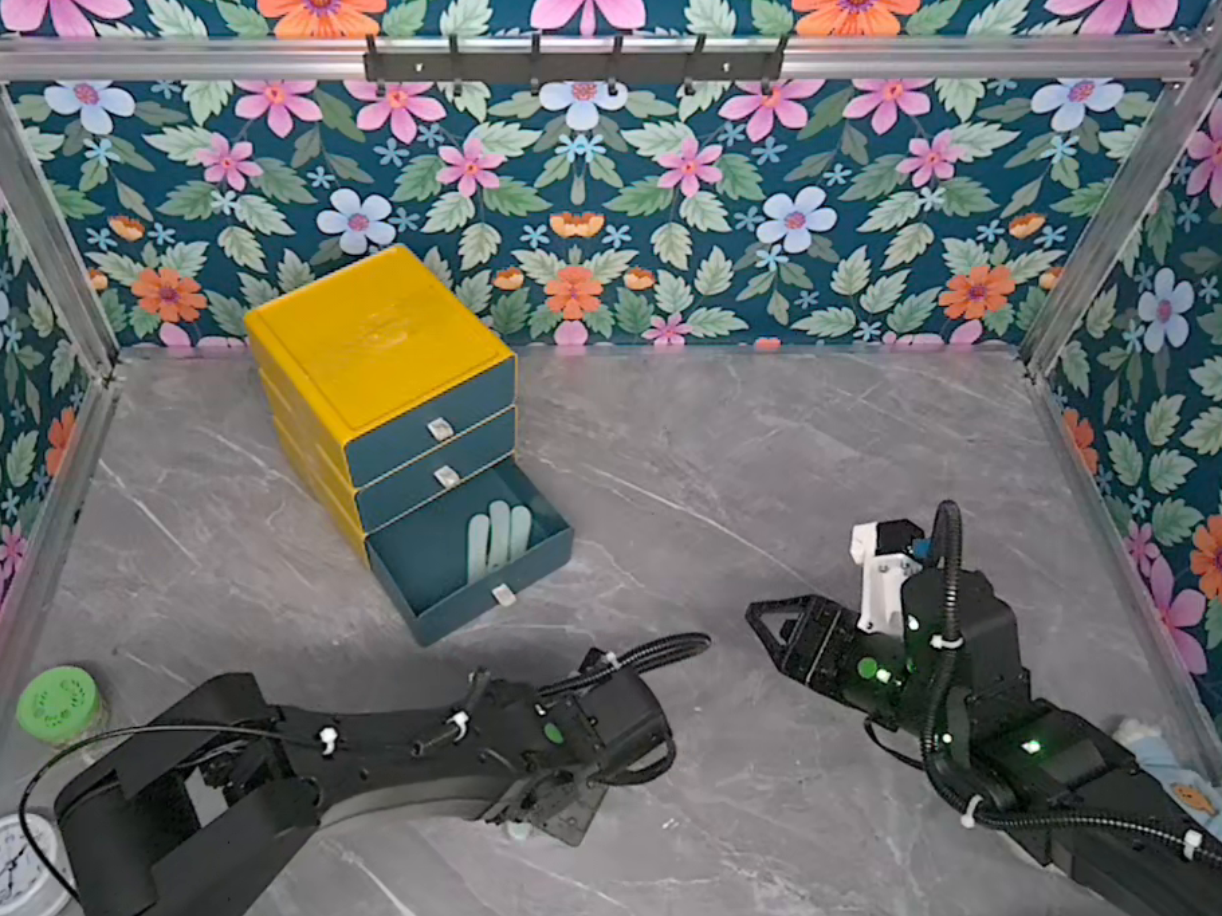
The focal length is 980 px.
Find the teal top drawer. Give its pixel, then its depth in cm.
(428, 425), 90.5 cm
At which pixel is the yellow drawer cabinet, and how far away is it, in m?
(357, 346), 0.938 m
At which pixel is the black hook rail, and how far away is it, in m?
(455, 66), 0.930 m
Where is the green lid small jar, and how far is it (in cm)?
(62, 704), 88.5 cm
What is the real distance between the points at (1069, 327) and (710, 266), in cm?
45.0
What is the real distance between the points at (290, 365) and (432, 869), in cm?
46.5
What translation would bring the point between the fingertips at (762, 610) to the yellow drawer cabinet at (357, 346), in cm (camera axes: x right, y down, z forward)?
-35.9, -23.3, 11.4
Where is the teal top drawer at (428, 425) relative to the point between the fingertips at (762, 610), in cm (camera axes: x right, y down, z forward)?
-28.8, -15.7, 8.1
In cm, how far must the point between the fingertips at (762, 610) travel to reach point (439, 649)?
32.6
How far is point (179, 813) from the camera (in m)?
0.482
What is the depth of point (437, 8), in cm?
92.6
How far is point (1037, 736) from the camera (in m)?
0.602
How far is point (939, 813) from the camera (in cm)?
87.1
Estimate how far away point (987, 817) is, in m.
0.595
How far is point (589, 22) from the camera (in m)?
0.936
